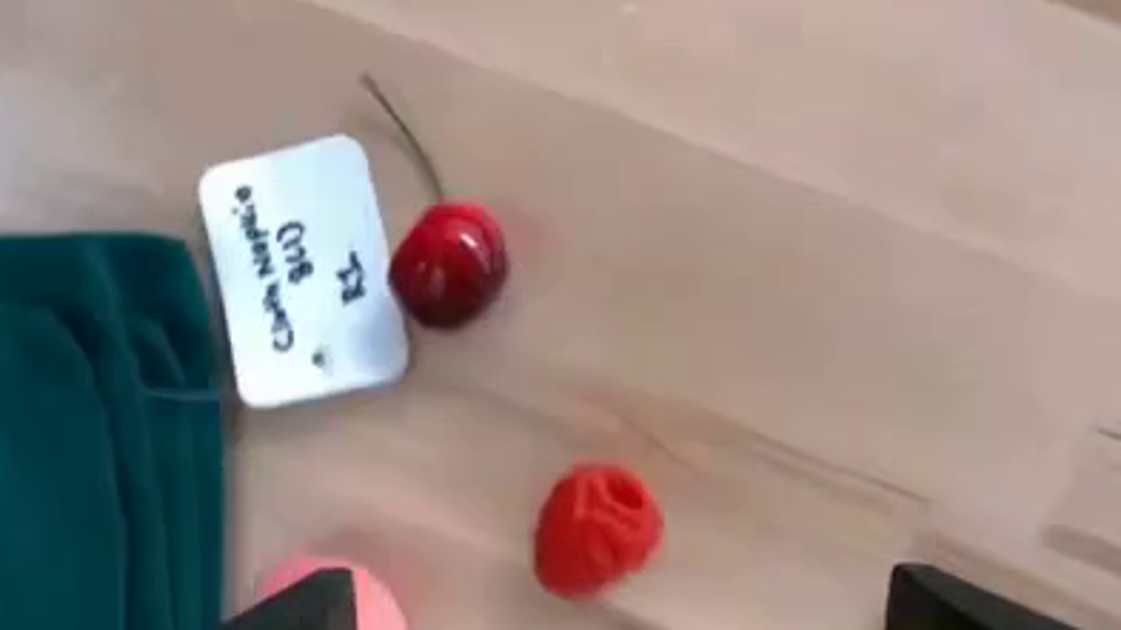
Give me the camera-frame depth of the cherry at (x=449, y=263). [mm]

167 millimetres

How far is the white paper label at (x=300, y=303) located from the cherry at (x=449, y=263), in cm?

3.8 centimetres

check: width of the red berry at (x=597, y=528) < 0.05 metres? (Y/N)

Y

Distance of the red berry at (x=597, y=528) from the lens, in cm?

16.9 centimetres

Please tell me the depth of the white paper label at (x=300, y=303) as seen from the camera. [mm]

187 millimetres

